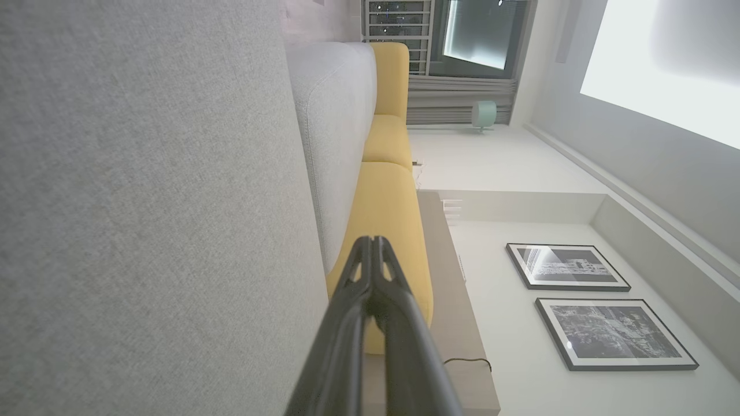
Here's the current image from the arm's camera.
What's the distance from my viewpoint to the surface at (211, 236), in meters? 0.199m
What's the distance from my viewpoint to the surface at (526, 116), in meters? 3.635m
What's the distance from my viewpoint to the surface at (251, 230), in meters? 0.251m
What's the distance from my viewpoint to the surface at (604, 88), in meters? 2.375m
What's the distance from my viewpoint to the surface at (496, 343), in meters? 1.326m
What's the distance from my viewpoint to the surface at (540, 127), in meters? 3.434m
